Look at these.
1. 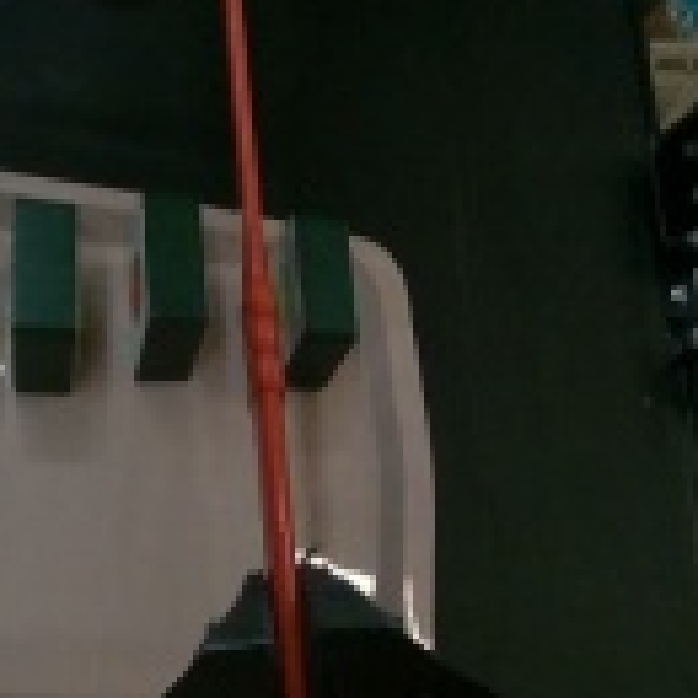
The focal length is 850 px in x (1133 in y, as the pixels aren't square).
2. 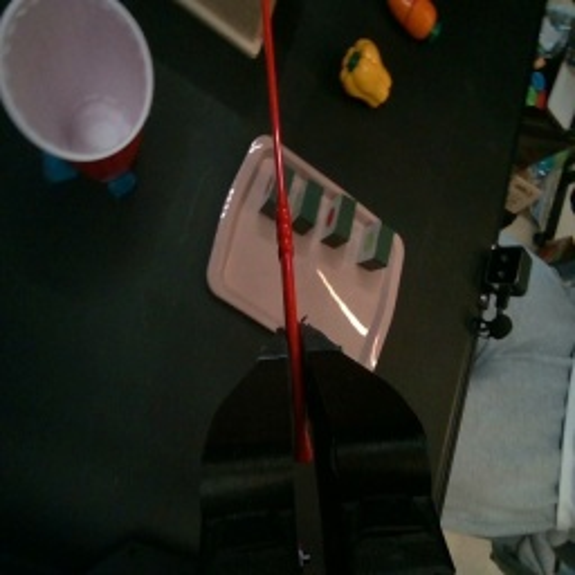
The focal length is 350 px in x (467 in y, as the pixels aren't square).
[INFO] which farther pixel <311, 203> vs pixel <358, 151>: pixel <358, 151>
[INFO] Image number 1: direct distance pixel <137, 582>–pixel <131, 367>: 5.8 centimetres
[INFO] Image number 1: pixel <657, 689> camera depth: 32.5 centimetres
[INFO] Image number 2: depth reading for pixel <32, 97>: 27.6 centimetres
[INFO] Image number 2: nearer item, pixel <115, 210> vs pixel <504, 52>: pixel <115, 210>
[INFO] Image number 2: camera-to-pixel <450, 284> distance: 46.4 centimetres
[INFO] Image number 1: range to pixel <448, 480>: 32.3 centimetres
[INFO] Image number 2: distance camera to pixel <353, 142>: 43.0 centimetres
